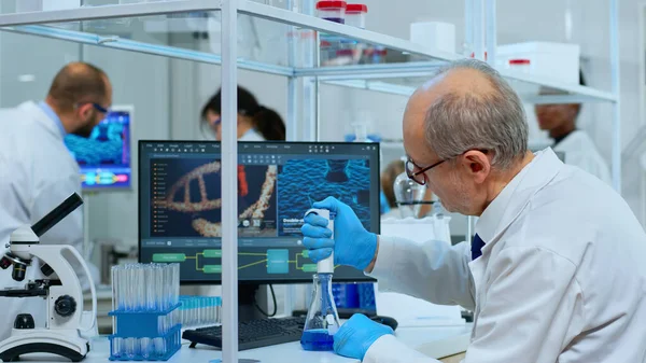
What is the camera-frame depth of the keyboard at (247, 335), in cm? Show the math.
Opposite edges: (182, 338), (304, 320)
True size across the view: about 27.4 cm
Size in pixels = sqrt((304 - 182)^2 + (338 - 320)^2) = 123 px
Focal length: about 930 px
Distance = focal length * true size / size in pixels = 930 * 27.4 / 123 = 207.2 cm
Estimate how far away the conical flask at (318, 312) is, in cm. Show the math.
Opposite edges: (332, 273), (316, 351)
True size across the view: about 17.2 cm
Size in pixels = sqrt((332 - 316)^2 + (351 - 273)^2) = 80 px
Distance = focal length * true size / size in pixels = 930 * 17.2 / 80 = 199.9 cm
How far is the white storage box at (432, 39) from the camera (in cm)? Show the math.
Opposite edges: (409, 31), (455, 39)
True size across the view: about 12.9 cm
Size in pixels = sqrt((455 - 409)^2 + (39 - 31)^2) = 47 px
Distance = focal length * true size / size in pixels = 930 * 12.9 / 47 = 255.3 cm
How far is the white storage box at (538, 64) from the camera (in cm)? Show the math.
Opposite edges: (495, 57), (579, 64)
True size across the view: about 31.6 cm
Size in pixels = sqrt((579 - 495)^2 + (64 - 57)^2) = 84 px
Distance = focal length * true size / size in pixels = 930 * 31.6 / 84 = 349.9 cm
